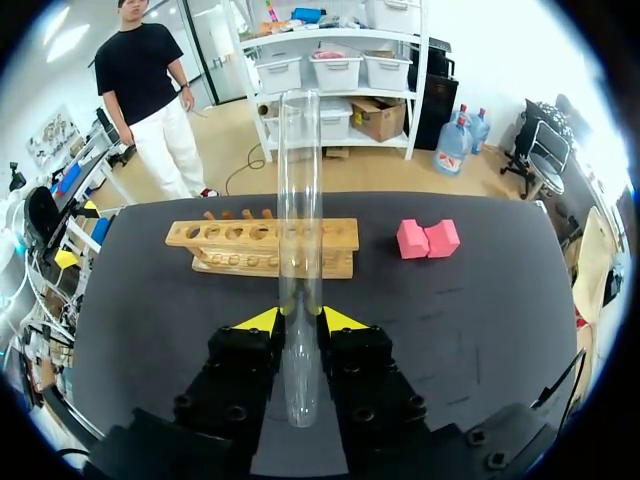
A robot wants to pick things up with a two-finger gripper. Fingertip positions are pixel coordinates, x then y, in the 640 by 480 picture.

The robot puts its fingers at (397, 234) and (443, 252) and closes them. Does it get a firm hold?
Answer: No

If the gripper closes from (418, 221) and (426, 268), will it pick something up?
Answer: Yes

